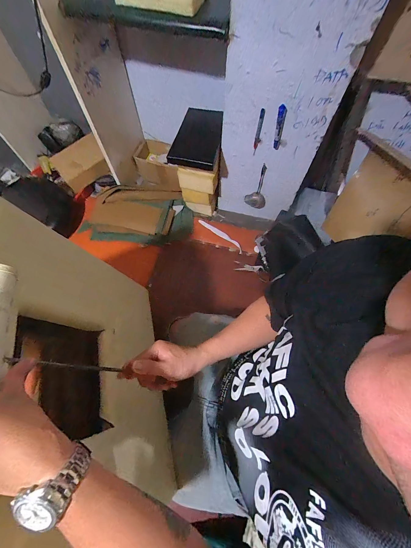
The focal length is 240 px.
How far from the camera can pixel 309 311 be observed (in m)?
0.306

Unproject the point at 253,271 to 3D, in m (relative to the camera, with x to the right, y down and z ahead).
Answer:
(0.198, -0.012, 0.984)

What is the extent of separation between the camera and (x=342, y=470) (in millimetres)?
198

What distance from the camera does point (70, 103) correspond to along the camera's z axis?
1.026 metres

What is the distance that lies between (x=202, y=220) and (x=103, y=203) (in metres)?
0.447

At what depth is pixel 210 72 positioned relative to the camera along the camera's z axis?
739mm

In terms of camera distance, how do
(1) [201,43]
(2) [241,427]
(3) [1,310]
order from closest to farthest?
(3) [1,310] → (2) [241,427] → (1) [201,43]

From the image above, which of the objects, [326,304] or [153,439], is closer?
[326,304]

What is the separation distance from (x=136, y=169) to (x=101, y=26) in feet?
1.561

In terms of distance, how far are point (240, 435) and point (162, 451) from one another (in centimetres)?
38.2

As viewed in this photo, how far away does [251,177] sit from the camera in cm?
92.8

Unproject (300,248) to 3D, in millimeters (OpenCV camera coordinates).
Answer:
(385, -102, 969)

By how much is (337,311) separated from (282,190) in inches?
30.91

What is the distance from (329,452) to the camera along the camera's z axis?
21.3 centimetres

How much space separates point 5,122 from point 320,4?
1.162 m

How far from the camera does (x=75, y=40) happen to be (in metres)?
0.694

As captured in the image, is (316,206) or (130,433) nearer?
(130,433)

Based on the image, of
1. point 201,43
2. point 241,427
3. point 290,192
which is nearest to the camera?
point 241,427

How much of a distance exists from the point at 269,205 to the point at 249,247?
0.199 metres

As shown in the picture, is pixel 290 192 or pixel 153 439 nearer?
pixel 153 439

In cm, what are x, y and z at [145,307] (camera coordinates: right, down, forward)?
(-18.2, 10.1, 72.9)

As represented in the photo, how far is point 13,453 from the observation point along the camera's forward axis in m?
0.218

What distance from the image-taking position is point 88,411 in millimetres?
632
